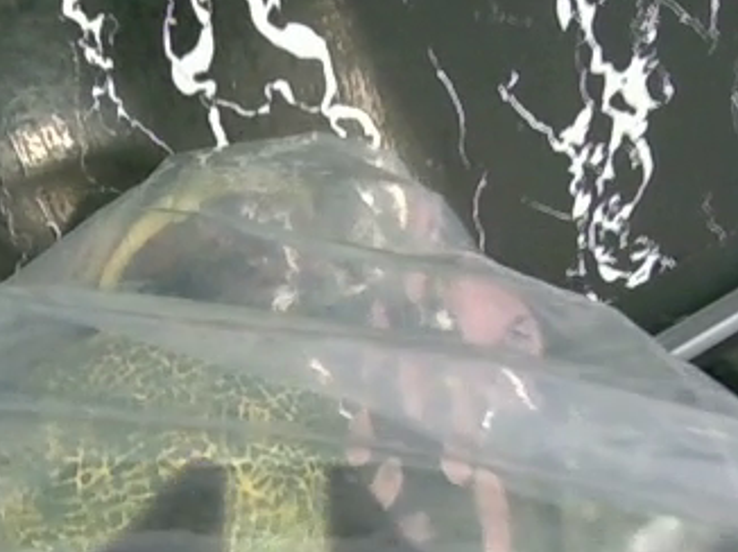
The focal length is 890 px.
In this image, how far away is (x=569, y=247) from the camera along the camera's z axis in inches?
17.40

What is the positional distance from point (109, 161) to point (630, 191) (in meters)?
0.25

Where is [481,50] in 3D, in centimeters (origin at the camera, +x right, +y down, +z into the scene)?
(4.8, -9.8, 40.5)

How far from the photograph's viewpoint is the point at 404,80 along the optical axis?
391mm

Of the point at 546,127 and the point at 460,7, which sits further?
the point at 546,127

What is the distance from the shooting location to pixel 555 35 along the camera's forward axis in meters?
0.42

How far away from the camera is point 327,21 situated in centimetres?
37.2

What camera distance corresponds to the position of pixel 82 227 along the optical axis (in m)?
0.34

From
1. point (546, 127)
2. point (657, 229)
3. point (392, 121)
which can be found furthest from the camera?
point (657, 229)

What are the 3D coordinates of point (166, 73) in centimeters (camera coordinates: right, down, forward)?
(-7.9, -7.8, 34.7)

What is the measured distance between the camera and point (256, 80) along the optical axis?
1.190 ft

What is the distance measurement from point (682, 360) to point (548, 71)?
0.554ft

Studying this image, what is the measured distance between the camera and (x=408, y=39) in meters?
0.39

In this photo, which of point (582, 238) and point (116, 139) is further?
point (582, 238)

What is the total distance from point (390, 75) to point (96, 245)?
14.4cm

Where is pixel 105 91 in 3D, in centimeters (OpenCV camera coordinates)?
(-10.1, -7.0, 33.8)

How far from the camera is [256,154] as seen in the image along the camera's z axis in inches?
14.39

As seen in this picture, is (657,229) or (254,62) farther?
(657,229)

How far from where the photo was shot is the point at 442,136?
403mm

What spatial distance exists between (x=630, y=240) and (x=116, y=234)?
256 mm

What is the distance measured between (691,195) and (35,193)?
32.2 centimetres

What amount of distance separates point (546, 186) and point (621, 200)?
0.148ft

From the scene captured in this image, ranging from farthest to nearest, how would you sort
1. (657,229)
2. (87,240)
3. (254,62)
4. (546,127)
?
(657,229) → (546,127) → (254,62) → (87,240)
